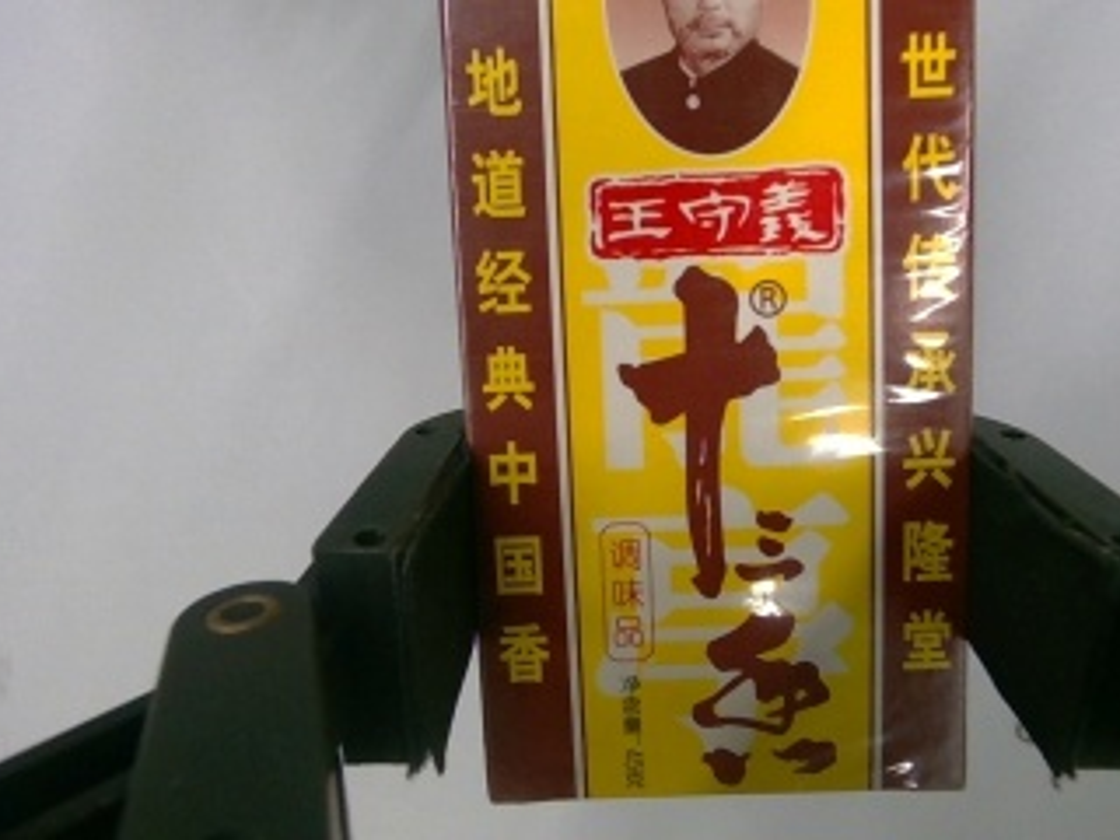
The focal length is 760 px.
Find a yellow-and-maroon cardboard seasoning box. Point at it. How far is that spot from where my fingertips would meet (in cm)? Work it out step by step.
Where the fingertips would meet: at (695, 470), depth ≈ 11.4 cm
Yellow-and-maroon cardboard seasoning box: at (708, 148), depth ≈ 7.8 cm
Forward = object depth − fingertip depth = 7.8 − 11.4 = -3.6 cm
Right of the fingertips ≈ -0.2 cm
Down from the fingertips ≈ -3.5 cm
Distance = √(forward² + right² + down²) = √((-3.6)² + (-0.2)² + (-3.5)²) = 5.0 cm
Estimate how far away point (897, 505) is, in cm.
8.2
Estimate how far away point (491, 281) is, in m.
0.081
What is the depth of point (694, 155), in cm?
7.8
